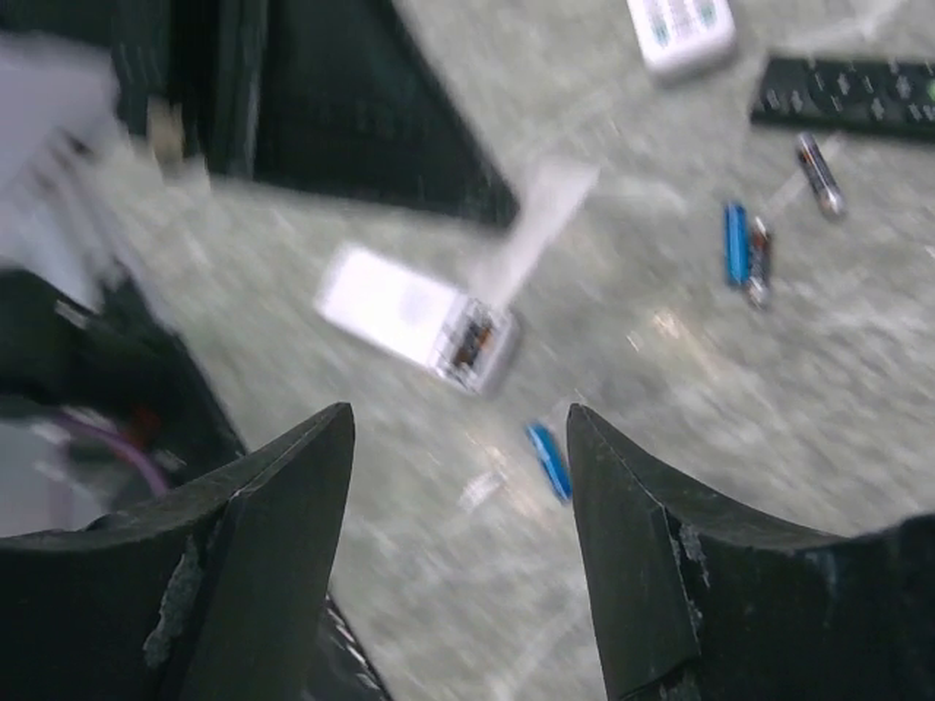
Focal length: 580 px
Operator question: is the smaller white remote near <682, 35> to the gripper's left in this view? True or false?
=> false
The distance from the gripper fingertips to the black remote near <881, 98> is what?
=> around 275 millimetres
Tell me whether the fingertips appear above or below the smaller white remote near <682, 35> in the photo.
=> below
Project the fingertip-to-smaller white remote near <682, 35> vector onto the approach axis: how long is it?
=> around 255 millimetres
